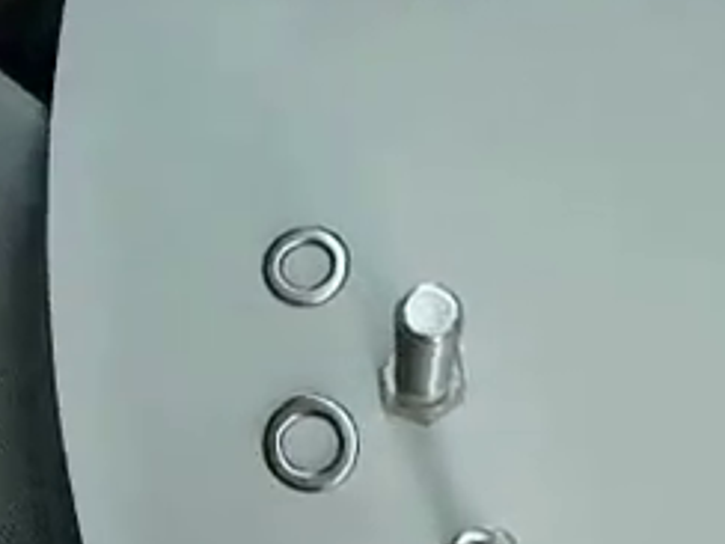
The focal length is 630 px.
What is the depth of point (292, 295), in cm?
24.9
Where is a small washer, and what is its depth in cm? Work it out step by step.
Position in the image: (313, 236)
Opposite edges: (265, 266), (349, 266)
Size in pixels = 349 - 265 = 84 px
True size ≈ 3.5 cm
Depth = focal length * true size / size in pixels = 630 * 3.5 / 84 = 26.2 cm
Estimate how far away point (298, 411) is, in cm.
22.7
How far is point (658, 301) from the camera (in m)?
0.26
